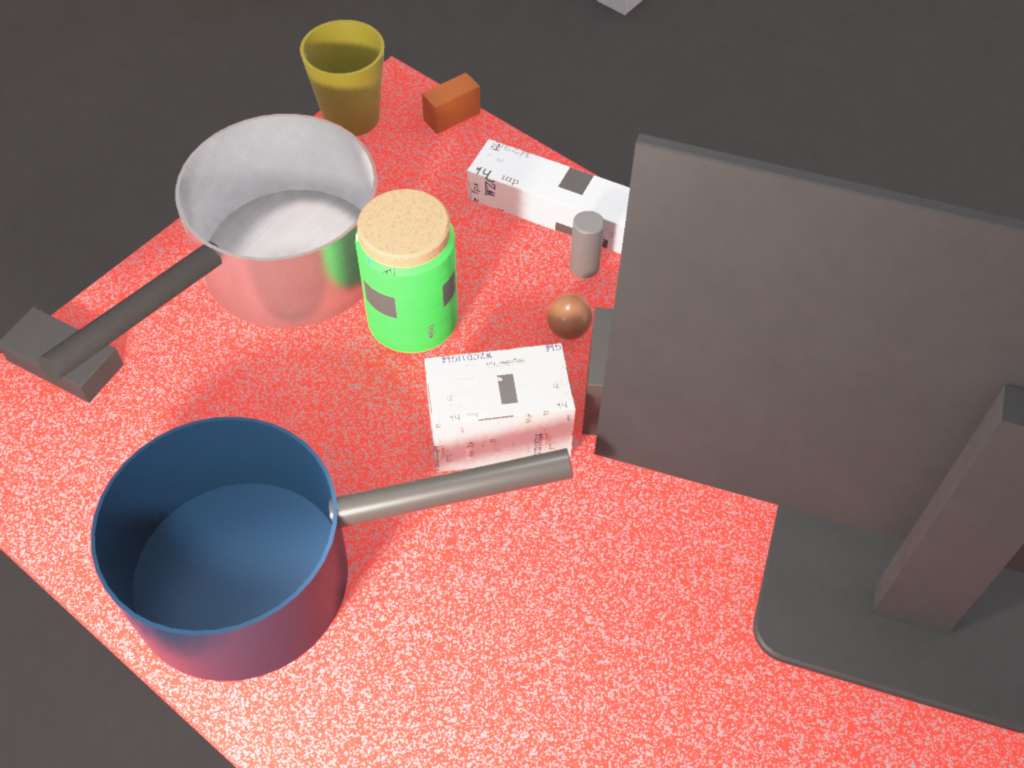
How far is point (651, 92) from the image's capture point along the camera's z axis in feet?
7.645

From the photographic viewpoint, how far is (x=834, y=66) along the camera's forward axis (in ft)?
7.805

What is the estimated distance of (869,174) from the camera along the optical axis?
2210mm

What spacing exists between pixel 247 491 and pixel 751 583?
15.78 inches

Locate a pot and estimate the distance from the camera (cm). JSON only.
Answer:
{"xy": [259, 214], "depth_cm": 109.2}

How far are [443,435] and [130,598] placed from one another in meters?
0.262

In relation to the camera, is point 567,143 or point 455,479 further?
point 567,143

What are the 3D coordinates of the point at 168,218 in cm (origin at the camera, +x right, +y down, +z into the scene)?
(-62.8, -30.2, 213.0)

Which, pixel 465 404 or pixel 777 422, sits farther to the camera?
pixel 465 404

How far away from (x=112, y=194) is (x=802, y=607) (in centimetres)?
168.9

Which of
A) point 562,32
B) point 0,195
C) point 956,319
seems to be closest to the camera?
point 956,319

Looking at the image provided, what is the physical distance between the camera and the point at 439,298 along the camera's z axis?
0.957 m

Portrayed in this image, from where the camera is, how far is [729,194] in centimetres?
60.8

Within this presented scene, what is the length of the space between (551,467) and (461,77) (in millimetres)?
507

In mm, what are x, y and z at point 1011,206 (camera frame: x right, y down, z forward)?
(929, -330, 2168)

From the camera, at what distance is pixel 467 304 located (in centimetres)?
104.0

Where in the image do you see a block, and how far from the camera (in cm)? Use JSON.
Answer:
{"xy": [451, 103], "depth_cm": 113.9}

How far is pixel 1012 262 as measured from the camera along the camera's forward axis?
0.585 metres

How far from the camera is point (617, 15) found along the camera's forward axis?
96.90 inches
